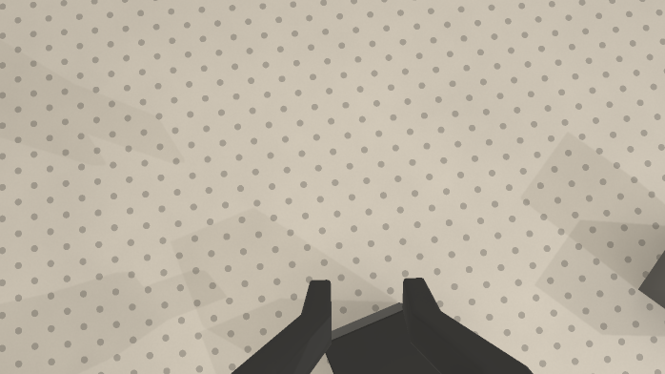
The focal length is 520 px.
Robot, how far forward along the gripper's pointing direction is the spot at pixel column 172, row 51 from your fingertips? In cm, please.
10.0 centimetres.
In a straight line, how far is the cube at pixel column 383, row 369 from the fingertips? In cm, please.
3.3 centimetres.
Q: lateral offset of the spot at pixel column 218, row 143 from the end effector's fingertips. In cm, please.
Left: 6.2 centimetres.
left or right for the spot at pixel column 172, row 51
Left.
